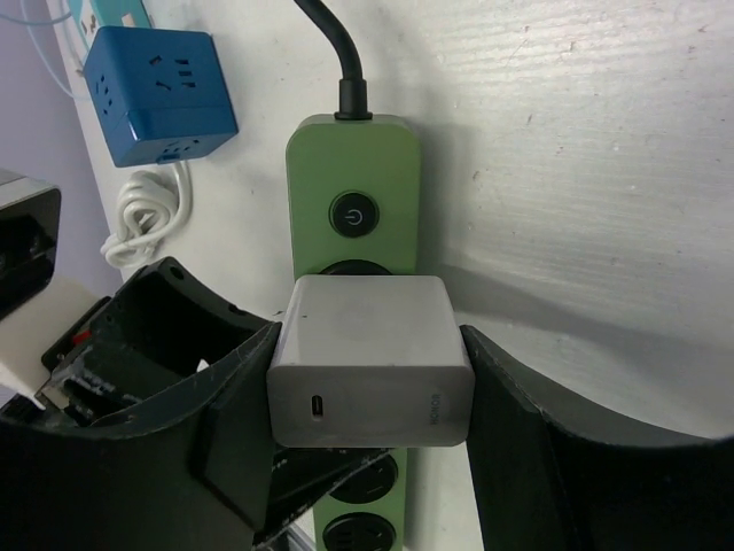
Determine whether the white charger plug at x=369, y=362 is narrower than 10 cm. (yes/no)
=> Yes.
